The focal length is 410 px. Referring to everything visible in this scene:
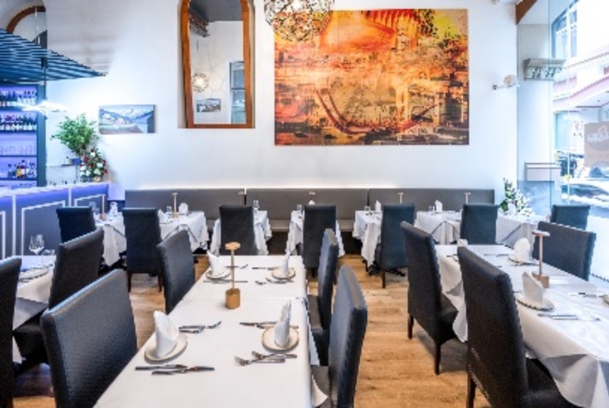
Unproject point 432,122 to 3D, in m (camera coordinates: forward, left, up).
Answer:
(7.05, -2.22, 1.41)

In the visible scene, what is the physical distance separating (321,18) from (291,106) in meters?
2.93

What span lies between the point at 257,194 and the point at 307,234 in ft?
7.25

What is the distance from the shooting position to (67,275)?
95.0 inches

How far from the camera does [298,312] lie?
1.88 metres

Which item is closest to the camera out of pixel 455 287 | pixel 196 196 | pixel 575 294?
pixel 575 294

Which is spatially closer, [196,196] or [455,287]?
[455,287]

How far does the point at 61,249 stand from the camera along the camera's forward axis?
234 centimetres

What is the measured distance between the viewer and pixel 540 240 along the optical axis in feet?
7.33

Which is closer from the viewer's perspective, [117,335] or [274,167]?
[117,335]

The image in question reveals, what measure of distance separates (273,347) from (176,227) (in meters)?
3.80

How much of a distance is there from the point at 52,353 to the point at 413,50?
23.0ft

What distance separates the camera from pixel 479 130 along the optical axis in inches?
279

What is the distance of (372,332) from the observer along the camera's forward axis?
3613 millimetres

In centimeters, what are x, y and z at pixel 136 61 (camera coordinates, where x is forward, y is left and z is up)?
(707, 292, 247)

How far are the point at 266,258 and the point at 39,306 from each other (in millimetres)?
1454

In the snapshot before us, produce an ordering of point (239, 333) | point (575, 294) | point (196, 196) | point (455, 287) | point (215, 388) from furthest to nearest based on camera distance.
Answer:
point (196, 196) > point (455, 287) > point (575, 294) > point (239, 333) > point (215, 388)

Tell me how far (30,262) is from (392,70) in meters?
6.00

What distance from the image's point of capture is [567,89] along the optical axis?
6.38m

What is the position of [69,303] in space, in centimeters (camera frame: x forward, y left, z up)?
(142, 82, -35)

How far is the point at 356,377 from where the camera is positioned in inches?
55.7

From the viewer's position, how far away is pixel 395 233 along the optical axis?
4930mm

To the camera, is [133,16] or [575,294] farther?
[133,16]
